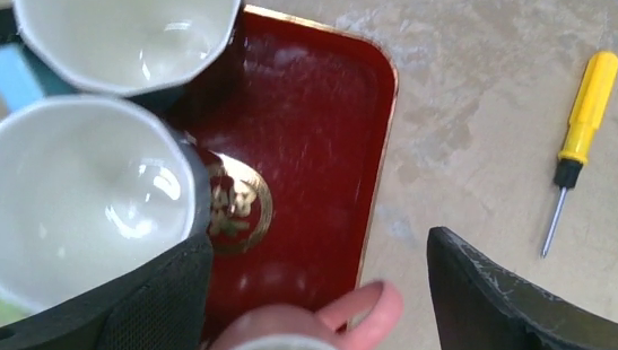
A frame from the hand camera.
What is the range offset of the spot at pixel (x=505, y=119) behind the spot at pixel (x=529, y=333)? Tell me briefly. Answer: Looks like 24.8 cm.
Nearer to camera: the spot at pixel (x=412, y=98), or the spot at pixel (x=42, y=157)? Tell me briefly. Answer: Closer: the spot at pixel (x=42, y=157)
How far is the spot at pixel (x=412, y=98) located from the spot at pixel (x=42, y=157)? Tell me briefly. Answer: About 21.1 cm, straight-line.
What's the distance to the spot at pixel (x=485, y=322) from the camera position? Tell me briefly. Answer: 8.8 cm or so.
